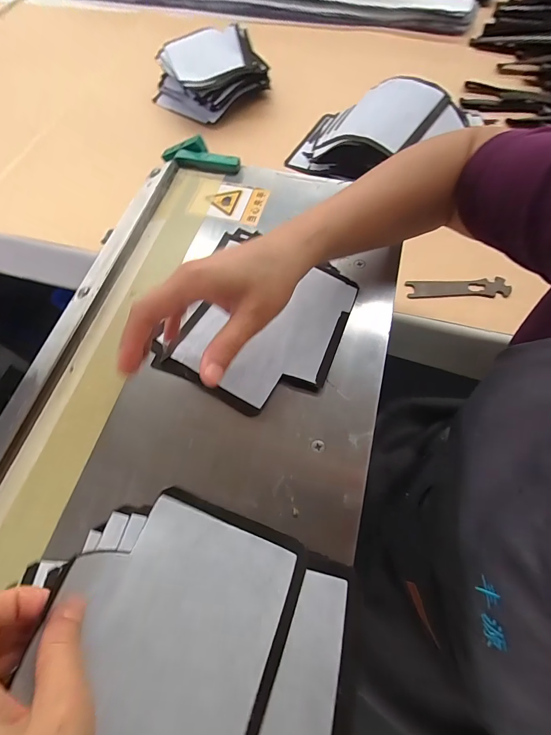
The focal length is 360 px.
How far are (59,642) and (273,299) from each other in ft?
0.707

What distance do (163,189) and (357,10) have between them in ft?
2.702

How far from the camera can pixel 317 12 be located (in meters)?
0.869

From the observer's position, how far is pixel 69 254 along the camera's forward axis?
575mm

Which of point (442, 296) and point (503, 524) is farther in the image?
point (442, 296)

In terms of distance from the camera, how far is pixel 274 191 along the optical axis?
437 mm

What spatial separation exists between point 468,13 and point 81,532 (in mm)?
1199

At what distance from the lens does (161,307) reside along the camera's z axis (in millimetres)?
232

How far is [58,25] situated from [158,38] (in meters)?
0.295

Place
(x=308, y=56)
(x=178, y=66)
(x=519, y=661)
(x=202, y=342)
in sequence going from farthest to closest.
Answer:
(x=308, y=56) → (x=178, y=66) → (x=202, y=342) → (x=519, y=661)

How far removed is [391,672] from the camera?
39.9cm

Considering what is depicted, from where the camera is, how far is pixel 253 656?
0.749 ft

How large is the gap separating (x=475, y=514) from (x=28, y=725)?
0.265 metres

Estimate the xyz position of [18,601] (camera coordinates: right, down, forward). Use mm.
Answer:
(-133, 120, 186)

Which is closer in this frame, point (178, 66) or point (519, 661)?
point (519, 661)

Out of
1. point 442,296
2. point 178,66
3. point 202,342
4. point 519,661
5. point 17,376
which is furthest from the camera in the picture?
point 17,376

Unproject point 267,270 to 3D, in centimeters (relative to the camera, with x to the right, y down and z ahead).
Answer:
(-0.5, -6.4, 23.4)

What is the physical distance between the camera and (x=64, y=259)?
588mm

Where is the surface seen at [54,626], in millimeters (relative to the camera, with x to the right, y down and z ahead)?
(-111, 129, 180)

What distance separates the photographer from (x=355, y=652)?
408mm

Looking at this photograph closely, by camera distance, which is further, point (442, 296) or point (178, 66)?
point (178, 66)

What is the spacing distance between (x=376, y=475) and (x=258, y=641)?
30.9 centimetres
